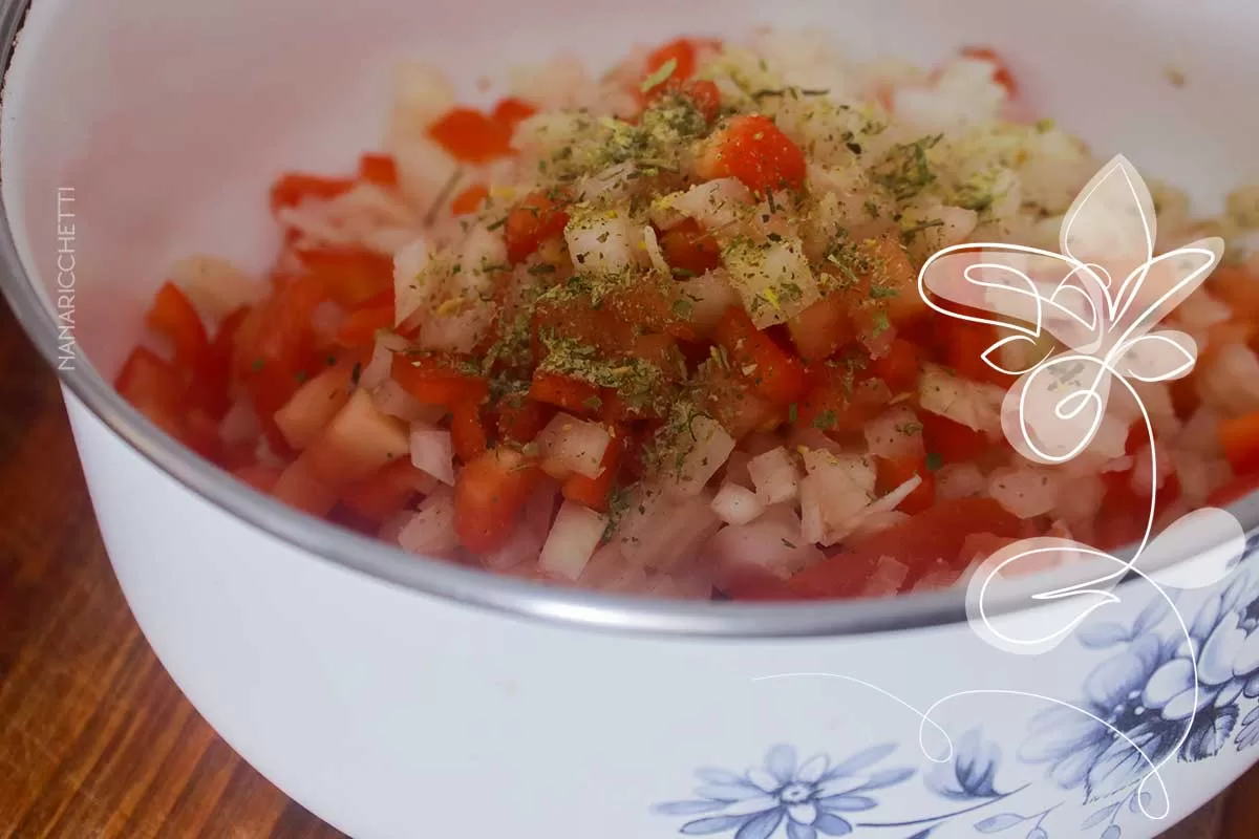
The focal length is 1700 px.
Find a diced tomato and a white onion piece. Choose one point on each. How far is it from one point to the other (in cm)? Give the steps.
Diced tomato: pixel (911, 546), depth ~ 23.7 cm
White onion piece: pixel (762, 549), depth ~ 23.9 cm
Offset across the image ~ 2.1 cm
Depth offset = 23.9 - 23.7 = 0.2 cm
Straight-line distance = sqrt(offset across the image**2 + depth offset**2) = sqrt(2.1**2 + 0.2**2) = 2.1 cm
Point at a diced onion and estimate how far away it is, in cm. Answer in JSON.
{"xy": [959, 399], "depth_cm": 25.0}
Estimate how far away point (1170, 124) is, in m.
0.328
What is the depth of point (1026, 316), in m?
0.256
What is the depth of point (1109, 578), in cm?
18.5
